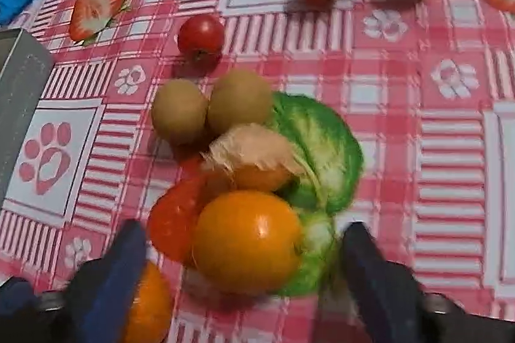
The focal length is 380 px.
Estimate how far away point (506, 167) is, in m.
0.111
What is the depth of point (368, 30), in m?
0.155
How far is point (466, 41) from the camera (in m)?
0.136
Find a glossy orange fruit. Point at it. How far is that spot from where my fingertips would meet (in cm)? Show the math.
Where the fingertips would meet: at (245, 234), depth ≈ 12.9 cm
Glossy orange fruit: at (247, 241), depth ≈ 10.6 cm
Forward = object depth − fingertip depth = 10.6 − 12.9 = -2.3 cm
Right of the fingertips ≈ 0.0 cm
Down from the fingertips ≈ -0.4 cm
Total distance = √(forward² + right² + down²) = √((-2.3)² + 0.0² + (-0.4)²) = 2.3 cm
